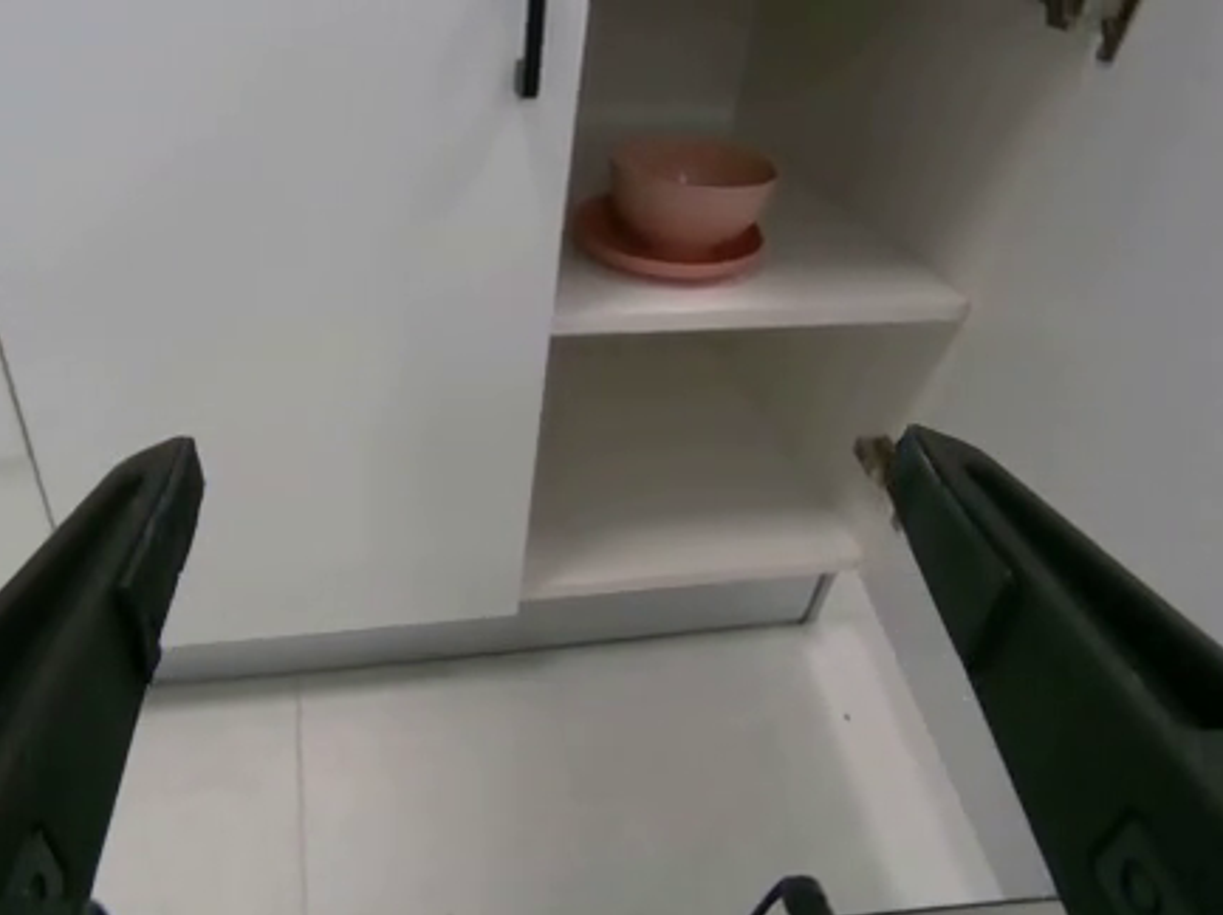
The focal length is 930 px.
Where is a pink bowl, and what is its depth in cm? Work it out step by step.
Location: (699, 216)
Endpoints: (614, 199), (766, 199)
Apparent span = 766 - 614 = 152 px
Actual span ≈ 12.7 cm
Distance = focal length × actual span / apparent span = 930 × 12.7 / 152 = 77.7 cm
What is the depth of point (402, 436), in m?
0.743
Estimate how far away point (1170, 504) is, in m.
0.665
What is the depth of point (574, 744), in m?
0.909
